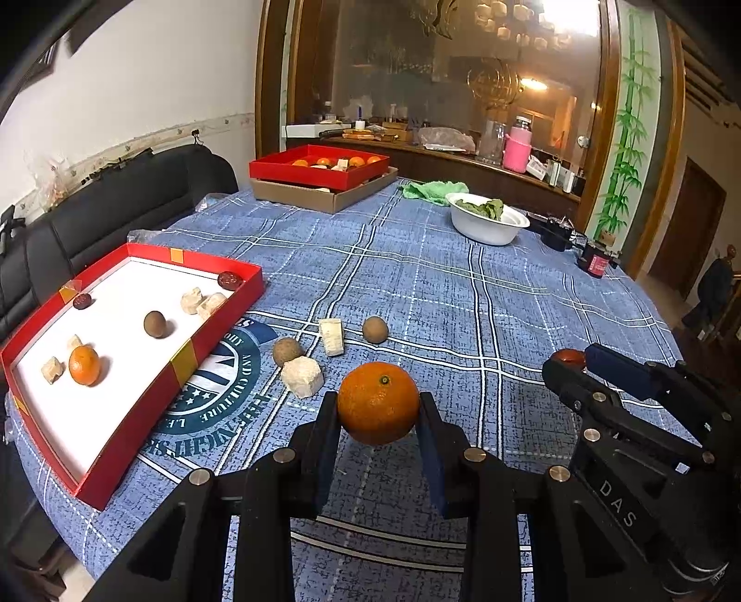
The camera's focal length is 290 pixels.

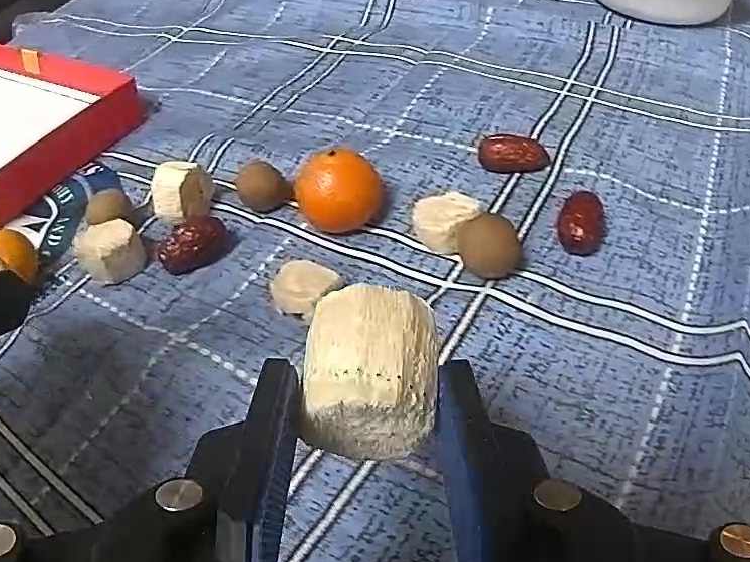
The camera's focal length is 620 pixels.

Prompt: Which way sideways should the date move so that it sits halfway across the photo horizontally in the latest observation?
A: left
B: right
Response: B: right

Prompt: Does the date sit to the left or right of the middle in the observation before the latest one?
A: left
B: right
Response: B: right

